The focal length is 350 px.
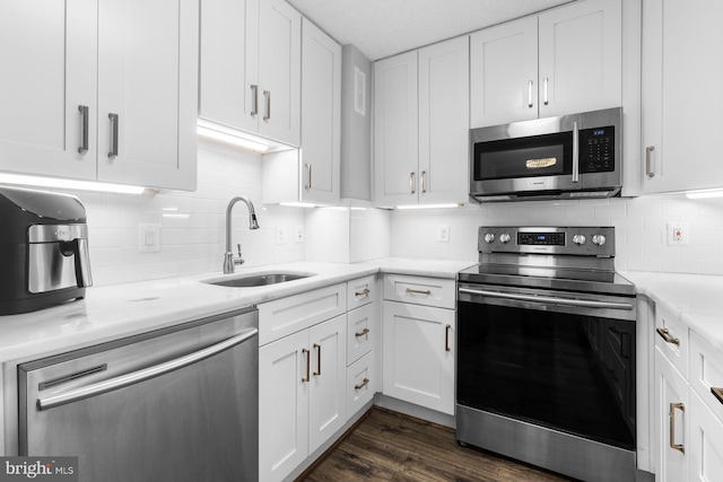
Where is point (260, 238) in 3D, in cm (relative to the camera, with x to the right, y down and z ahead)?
(-64, -1, 221)

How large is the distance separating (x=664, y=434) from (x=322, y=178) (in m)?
2.01

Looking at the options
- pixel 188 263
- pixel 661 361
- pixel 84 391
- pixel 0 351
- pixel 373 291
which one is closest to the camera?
pixel 0 351

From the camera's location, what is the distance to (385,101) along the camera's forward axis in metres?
2.58

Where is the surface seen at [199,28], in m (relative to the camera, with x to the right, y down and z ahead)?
(-0.68, -0.89, 1.48)

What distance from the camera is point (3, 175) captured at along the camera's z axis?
1.07m

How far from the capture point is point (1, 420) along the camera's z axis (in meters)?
0.76

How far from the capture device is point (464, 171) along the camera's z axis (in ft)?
7.45

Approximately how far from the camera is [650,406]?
60.8 inches

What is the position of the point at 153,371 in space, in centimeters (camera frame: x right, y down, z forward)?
(-59, 37, 99)

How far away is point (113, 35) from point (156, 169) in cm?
46

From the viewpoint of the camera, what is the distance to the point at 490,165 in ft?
7.02

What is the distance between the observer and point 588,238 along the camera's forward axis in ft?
6.93

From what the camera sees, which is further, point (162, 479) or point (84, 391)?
point (162, 479)

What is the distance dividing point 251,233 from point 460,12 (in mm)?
1799

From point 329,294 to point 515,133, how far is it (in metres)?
1.42

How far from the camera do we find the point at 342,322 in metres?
1.90

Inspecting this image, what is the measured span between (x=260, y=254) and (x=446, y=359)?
128 cm

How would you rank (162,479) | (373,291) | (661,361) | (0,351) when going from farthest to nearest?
1. (373,291)
2. (661,361)
3. (162,479)
4. (0,351)

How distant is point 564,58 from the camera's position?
1.99 m

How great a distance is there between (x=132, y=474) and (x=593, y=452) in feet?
6.03

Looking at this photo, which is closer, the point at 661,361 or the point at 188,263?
the point at 661,361

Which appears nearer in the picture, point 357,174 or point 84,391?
point 84,391
